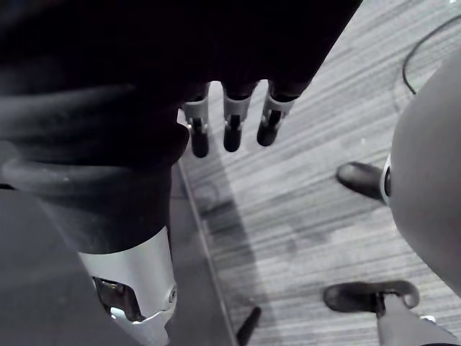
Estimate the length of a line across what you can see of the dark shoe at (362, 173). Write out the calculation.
Physical size ≈ 6.8 cm
Endpoints: (357, 192), (366, 164)
Apparent size = √((366 - 357)² + (192 - 164)²) = 29 px
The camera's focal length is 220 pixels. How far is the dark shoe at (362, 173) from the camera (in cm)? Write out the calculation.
Distance = focal length · physical size / apparent size = 220 · 6.8 / 29 = 51.6 cm
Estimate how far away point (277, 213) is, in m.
0.598
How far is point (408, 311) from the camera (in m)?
0.383
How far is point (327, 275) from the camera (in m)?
0.542
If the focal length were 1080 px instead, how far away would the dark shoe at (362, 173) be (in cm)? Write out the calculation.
Distance = focal length · physical size / apparent size = 1080 · 6.8 / 29 = 253.2 cm
